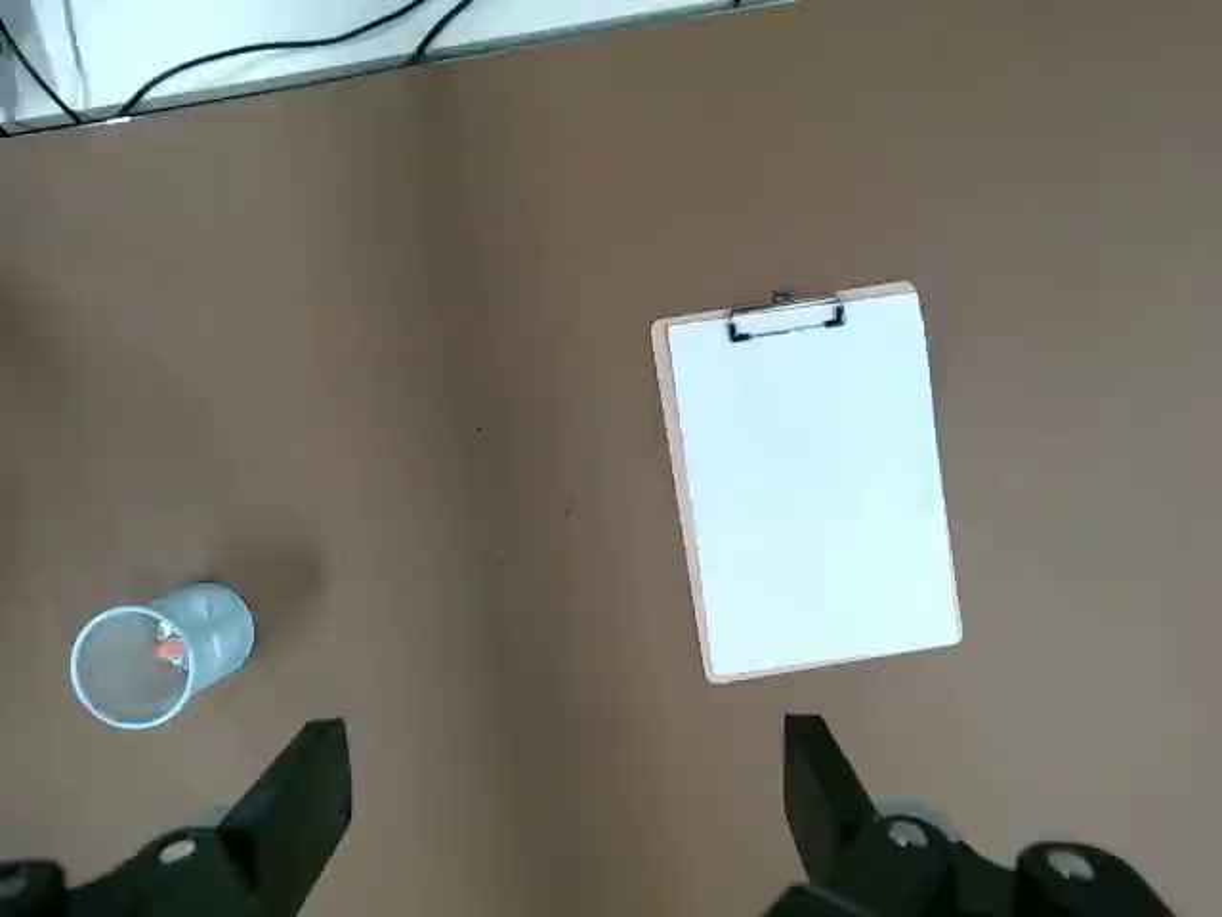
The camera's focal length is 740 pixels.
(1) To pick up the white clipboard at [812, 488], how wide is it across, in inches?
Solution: 8.9
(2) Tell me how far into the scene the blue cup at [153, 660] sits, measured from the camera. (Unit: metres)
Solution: 0.580
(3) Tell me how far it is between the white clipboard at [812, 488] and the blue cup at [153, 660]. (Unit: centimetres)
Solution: 54.9
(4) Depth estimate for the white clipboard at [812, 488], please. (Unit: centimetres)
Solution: 62.1
